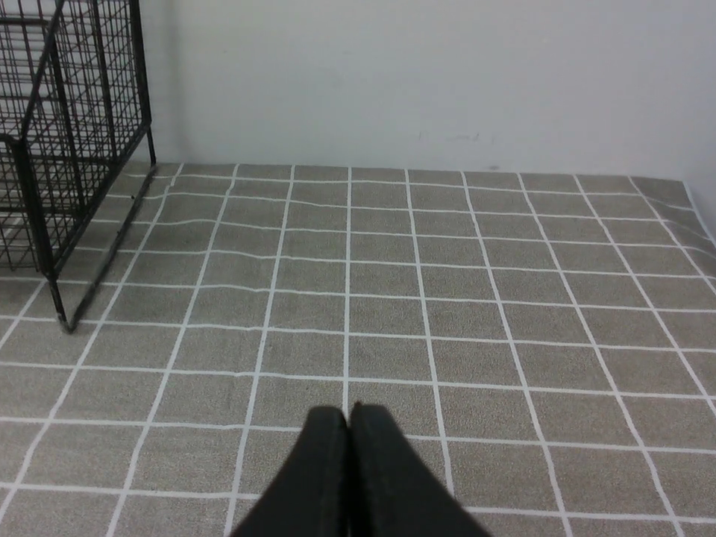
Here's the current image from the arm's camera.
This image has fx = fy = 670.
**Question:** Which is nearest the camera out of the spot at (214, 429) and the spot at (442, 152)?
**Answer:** Should be the spot at (214, 429).

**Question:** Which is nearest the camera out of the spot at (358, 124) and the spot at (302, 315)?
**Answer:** Should be the spot at (302, 315).

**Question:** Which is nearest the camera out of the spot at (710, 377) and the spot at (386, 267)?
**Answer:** Should be the spot at (710, 377).

